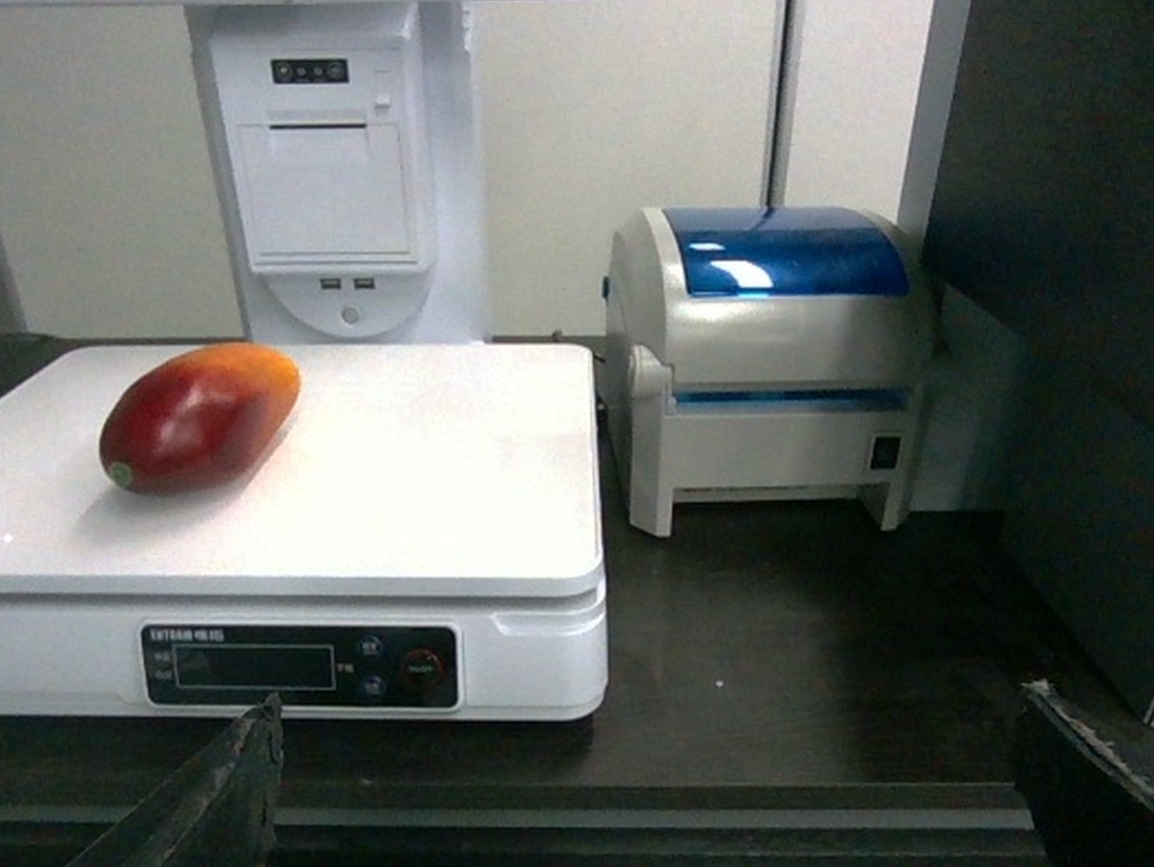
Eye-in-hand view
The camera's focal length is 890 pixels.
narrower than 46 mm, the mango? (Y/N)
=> N
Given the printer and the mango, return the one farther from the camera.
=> The printer, by depth.
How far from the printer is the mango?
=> Best guess: 305 mm.
